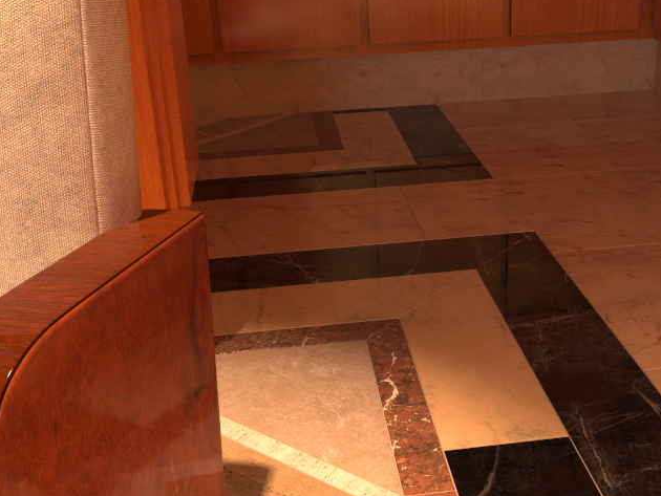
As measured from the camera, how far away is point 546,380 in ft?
6.36

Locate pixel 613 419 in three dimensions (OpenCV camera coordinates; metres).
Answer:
(0.55, 0.34, 1.79)

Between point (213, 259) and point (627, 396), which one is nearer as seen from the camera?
point (627, 396)

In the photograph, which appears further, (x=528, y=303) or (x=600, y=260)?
(x=600, y=260)

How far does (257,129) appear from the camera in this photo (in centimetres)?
393

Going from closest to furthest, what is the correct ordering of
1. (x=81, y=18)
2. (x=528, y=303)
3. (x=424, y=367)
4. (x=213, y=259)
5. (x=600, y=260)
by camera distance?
(x=81, y=18)
(x=424, y=367)
(x=528, y=303)
(x=600, y=260)
(x=213, y=259)

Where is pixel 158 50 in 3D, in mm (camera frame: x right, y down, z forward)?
(-334, -386, 1843)

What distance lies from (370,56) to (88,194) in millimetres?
2969

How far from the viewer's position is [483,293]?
2.35 metres

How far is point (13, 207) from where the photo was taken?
4.13ft

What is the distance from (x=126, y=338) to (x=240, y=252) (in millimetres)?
1561

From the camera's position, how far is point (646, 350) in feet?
6.64

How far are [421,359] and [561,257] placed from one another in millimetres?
674

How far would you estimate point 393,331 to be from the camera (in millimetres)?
2185

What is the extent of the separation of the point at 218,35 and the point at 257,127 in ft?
1.40

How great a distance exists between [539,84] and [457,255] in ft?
6.17

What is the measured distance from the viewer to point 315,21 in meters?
3.96

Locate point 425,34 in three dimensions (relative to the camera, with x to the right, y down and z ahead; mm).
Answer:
(413, -931, 4014)

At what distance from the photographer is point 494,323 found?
7.19 ft

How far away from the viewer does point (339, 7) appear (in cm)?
394

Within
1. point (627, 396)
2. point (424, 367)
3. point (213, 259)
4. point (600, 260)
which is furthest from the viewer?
point (213, 259)

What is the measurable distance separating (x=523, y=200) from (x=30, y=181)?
1.98 metres

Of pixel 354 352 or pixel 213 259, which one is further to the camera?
pixel 213 259
